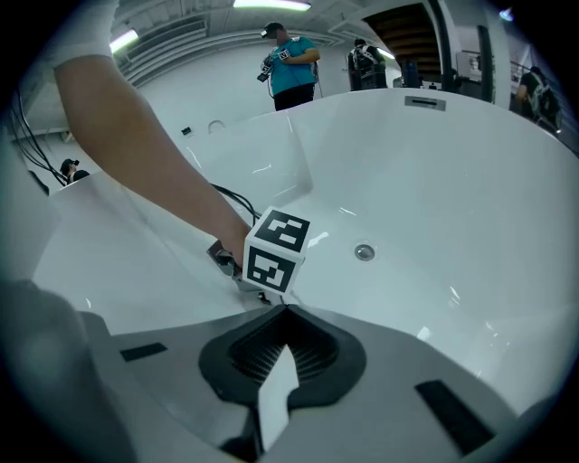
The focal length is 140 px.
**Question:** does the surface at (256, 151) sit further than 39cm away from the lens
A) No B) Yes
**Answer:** B) Yes

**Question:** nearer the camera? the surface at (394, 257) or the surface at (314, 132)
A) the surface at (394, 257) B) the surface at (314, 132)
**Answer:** A) the surface at (394, 257)

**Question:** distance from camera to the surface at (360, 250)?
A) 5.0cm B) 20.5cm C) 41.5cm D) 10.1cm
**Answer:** C) 41.5cm

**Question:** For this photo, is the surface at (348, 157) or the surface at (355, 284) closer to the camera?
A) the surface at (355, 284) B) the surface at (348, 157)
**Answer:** A) the surface at (355, 284)

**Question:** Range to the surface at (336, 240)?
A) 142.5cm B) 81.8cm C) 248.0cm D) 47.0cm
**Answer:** D) 47.0cm

